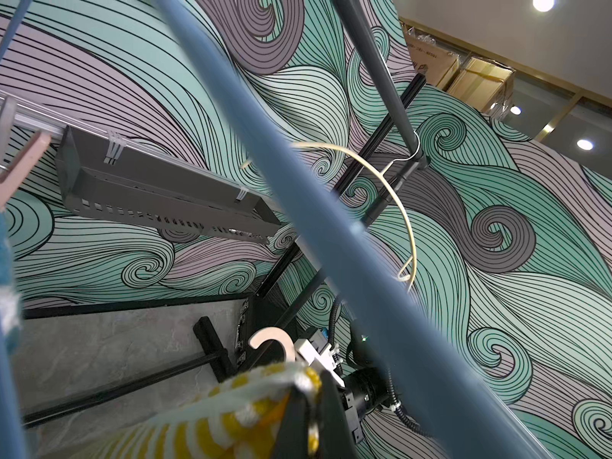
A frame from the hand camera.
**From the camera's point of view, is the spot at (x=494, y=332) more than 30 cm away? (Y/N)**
Y

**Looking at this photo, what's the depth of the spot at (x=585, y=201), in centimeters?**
58.5 cm

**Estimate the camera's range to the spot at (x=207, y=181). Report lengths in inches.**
22.9 in

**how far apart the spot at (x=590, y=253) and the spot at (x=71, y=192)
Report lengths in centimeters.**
99.2 cm

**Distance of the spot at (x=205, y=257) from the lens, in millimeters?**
799 mm

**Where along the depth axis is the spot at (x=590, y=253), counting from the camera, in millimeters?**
571 mm

